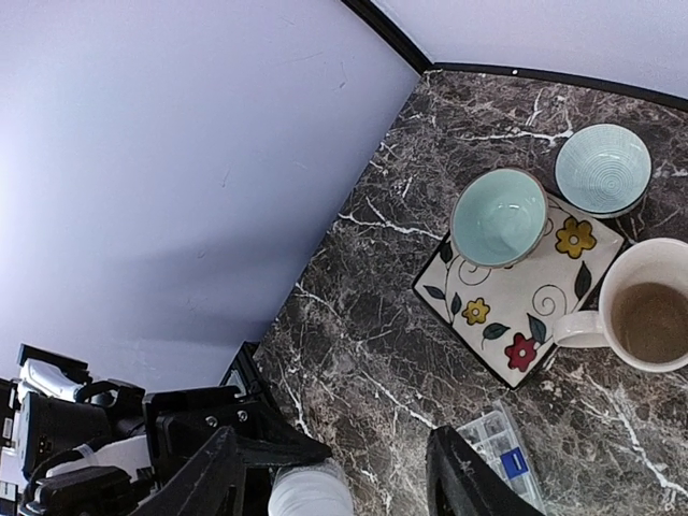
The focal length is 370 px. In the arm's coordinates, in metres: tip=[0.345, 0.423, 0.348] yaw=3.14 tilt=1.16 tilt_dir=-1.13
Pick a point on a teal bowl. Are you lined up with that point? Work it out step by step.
Teal bowl: at (500, 210)
Going straight down, the gripper lands at: (566, 427)
Error right in the image ≈ -0.010 m
Error up in the image ≈ 0.253 m
Image right, in the arm's axes = (cos(yaw), sin(yaw)) = (cos(3.14), sin(3.14)) = (-1.000, 0.002)
Image up, in the arm's axes = (-sin(yaw), cos(yaw)) = (-0.002, -1.000)
Move = error right · image right + error up · image up = -0.010 · (-1.000, 0.002) + 0.253 · (-0.002, -1.000) = (0.009, -0.253) m
Goal = tip + move = (0.345, 0.423) + (0.009, -0.253) = (0.354, 0.170) m
Length of the move = √(0.009² + (-0.253)²) = 0.253 m
Lined up (within 0.02 m)? 0.253 ≥ 0.02, so no
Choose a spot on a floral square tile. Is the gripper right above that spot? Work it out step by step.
Floral square tile: at (502, 311)
Going straight down, the gripper lands at: (566, 427)
Error right in the image ≈ -0.048 m
Error up in the image ≈ 0.145 m
Image right, in the arm's axes = (cos(yaw), sin(yaw)) = (cos(3.14), sin(3.14)) = (-1.000, 0.002)
Image up, in the arm's axes = (-sin(yaw), cos(yaw)) = (-0.002, -1.000)
Move = error right · image right + error up · image up = -0.048 · (-1.000, 0.002) + 0.145 · (-0.002, -1.000) = (0.048, -0.145) m
Goal = tip + move = (0.345, 0.423) + (0.048, -0.145) = (0.393, 0.278) m
Length of the move = √(0.048² + (-0.145)²) = 0.153 m
Lined up (within 0.02 m)? 0.153 ≥ 0.02, so no
